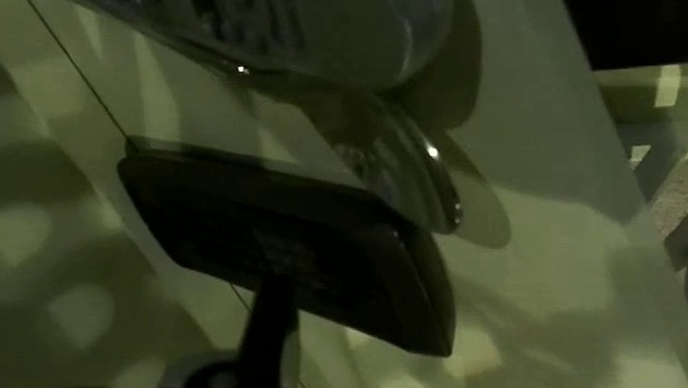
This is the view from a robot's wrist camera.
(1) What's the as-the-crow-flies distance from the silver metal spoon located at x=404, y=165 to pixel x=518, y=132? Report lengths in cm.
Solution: 2.9 centimeters.
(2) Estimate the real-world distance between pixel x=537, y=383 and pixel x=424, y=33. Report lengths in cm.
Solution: 13.6 centimeters.
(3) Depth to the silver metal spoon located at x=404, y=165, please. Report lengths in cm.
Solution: 19.5 centimeters.
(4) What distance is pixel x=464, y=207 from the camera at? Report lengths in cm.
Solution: 21.4 centimeters.
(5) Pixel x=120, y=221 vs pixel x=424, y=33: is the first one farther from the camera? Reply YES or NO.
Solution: YES.
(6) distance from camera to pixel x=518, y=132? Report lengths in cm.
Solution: 18.5 centimeters.
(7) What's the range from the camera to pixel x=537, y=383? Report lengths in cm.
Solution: 24.7 centimeters.
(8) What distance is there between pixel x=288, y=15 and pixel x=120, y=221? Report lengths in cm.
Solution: 20.0 centimeters.
